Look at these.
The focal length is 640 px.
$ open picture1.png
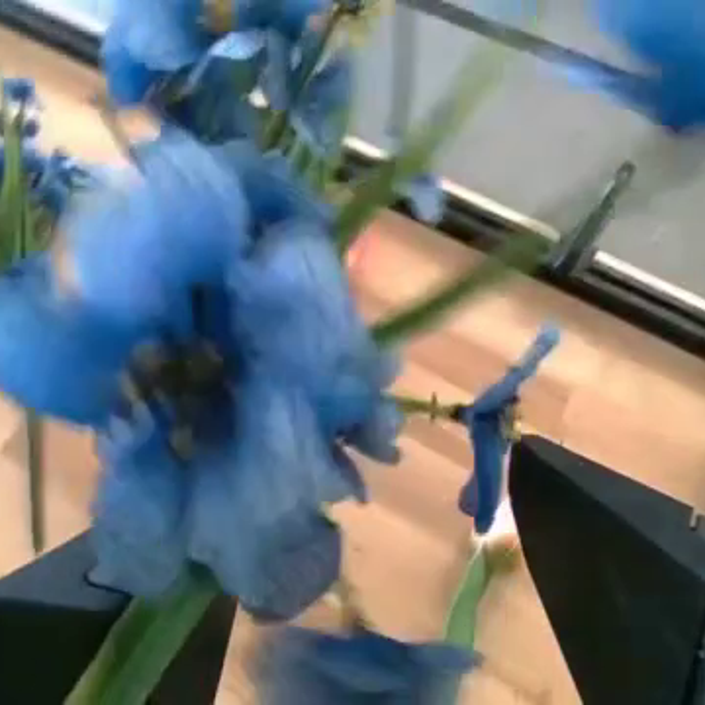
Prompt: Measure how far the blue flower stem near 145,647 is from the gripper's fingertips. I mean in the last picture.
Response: 57mm, roughly.

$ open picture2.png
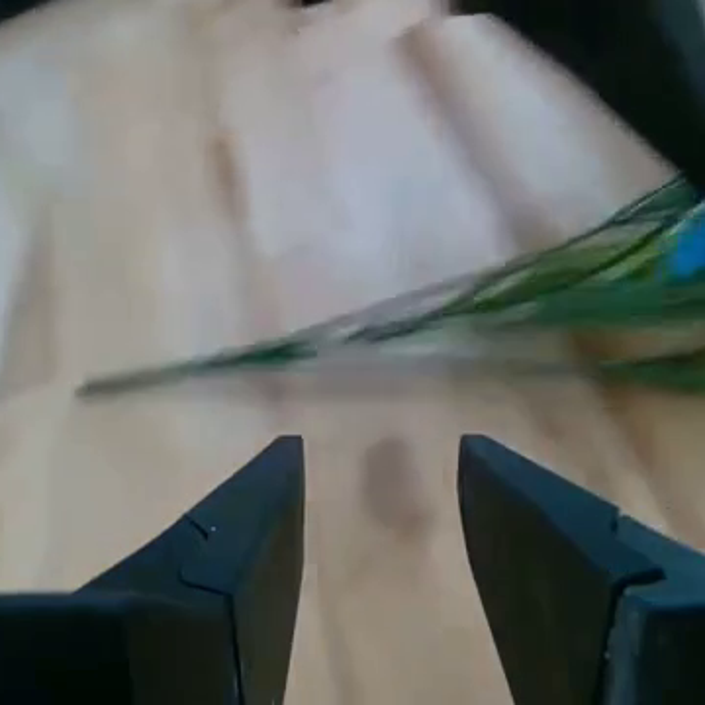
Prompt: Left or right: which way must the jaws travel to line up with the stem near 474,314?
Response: Right, as far as I can tell.

